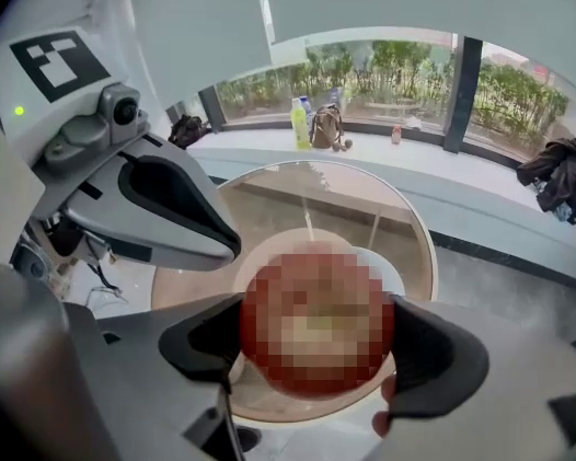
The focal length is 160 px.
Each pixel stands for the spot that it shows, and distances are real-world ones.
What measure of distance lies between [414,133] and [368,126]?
243 millimetres

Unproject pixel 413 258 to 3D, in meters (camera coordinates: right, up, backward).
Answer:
(0.246, -0.063, -0.274)

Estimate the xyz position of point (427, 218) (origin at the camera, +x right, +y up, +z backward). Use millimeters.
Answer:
(626, 42, -592)

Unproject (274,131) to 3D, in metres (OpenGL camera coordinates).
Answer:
(-0.105, 0.647, -0.988)

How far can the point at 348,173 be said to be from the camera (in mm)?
450

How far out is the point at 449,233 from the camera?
567 millimetres

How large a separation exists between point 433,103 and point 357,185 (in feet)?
2.340

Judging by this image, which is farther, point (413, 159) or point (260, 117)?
point (260, 117)

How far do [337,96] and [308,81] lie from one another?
0.212 metres

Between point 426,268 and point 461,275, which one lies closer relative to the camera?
point 426,268

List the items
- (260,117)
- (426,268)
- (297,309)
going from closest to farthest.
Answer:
(297,309)
(426,268)
(260,117)

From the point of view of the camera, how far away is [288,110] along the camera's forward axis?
39.09 inches

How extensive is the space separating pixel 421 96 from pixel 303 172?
756 millimetres

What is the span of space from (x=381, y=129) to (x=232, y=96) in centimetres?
122.9

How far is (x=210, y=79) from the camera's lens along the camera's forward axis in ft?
2.866

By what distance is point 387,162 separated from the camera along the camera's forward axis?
54.9 cm

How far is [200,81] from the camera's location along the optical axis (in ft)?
3.051

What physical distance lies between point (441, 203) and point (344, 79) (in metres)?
0.819

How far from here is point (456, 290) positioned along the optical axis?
521 mm

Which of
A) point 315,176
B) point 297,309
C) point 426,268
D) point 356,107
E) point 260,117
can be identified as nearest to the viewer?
point 297,309

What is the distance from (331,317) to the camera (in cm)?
6.3

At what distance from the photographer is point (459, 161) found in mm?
454

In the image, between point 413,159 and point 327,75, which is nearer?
point 413,159
